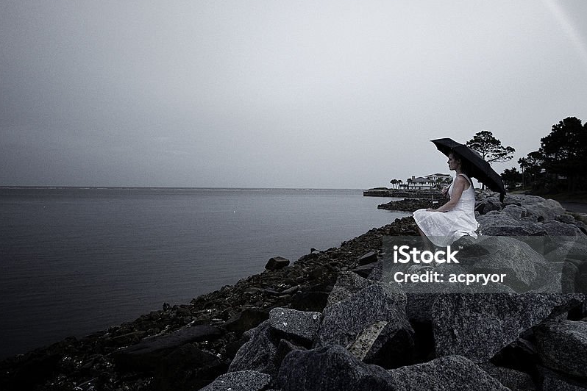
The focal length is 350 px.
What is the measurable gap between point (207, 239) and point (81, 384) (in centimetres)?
1931

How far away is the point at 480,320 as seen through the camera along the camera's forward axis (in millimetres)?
3873

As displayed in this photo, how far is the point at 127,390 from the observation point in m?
5.50

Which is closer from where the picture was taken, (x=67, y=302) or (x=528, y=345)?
(x=528, y=345)

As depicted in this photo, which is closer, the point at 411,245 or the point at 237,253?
the point at 411,245

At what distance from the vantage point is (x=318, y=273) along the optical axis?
11.5 m

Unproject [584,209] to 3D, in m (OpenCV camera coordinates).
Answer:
(26.09, 1.31, 30.41)

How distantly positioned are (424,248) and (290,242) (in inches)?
734

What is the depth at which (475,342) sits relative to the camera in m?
3.77

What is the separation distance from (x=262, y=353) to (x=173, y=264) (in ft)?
44.8

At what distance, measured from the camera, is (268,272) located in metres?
14.5

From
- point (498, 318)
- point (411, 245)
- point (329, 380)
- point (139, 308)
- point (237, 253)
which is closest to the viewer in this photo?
point (329, 380)

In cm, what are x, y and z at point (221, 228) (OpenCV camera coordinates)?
(-635, 295, 3155)

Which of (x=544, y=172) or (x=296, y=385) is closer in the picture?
(x=296, y=385)

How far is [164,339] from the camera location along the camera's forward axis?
21.2 feet

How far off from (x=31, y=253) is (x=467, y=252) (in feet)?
69.9

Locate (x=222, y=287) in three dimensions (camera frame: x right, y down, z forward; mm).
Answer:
(-2532, 3320, 12931)

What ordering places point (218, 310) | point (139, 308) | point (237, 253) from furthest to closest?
point (237, 253), point (139, 308), point (218, 310)

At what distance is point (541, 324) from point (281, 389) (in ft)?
9.59

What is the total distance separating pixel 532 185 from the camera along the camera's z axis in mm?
74364

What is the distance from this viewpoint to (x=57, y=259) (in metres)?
17.7

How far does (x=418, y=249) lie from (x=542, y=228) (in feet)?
12.2

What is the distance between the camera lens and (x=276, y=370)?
13.5ft
